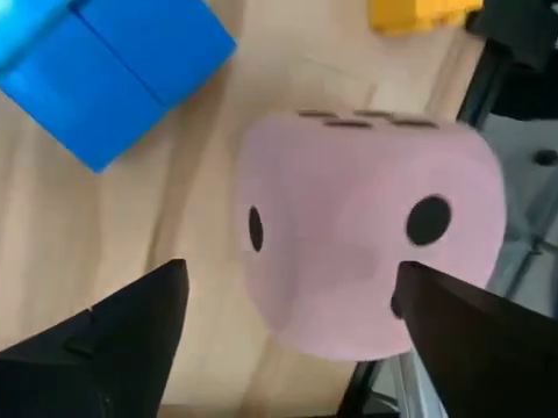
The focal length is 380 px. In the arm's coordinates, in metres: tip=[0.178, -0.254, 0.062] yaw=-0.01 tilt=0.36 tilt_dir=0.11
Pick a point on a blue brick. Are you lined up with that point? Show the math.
Blue brick: at (86, 58)
Where the gripper would land: (268, 247)
Error right in the image ≈ -0.052 m
Error up in the image ≈ 0.062 m
Image right, in the arm's axes = (cos(yaw), sin(yaw)) = (cos(-0.01), sin(-0.01)) = (1.000, -0.010)
Image up, in the arm's axes = (-sin(yaw), cos(yaw)) = (0.010, 1.000)
Move = error right * image right + error up * image up = -0.052 * (1.000, -0.010) + 0.062 * (0.010, 1.000) = (-0.051, 0.063) m
New position = tip + move = (0.178, -0.254) + (-0.051, 0.063) = (0.127, -0.191) m
Distance to move = sqrt((-0.051)^2 + 0.063^2) = 0.081 m
Lined up (within 0.02 m)? 0.081 >= 0.02, so no
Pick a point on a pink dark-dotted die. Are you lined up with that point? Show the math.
Pink dark-dotted die: at (366, 232)
Where the gripper would land: (268, 247)
Error right in the image ≈ 0.024 m
Error up in the image ≈ 0.010 m
Image right, in the arm's axes = (cos(yaw), sin(yaw)) = (cos(-0.01), sin(-0.01)) = (1.000, -0.010)
Image up, in the arm's axes = (-sin(yaw), cos(yaw)) = (0.010, 1.000)
Move = error right * image right + error up * image up = 0.024 * (1.000, -0.010) + 0.010 * (0.010, 1.000) = (0.024, 0.010) m
New position = tip + move = (0.178, -0.254) + (0.024, 0.010) = (0.202, -0.244) m
Distance to move = sqrt(0.024^2 + 0.010^2) = 0.026 m
Lined up (within 0.02 m)? 0.026 >= 0.02, so no
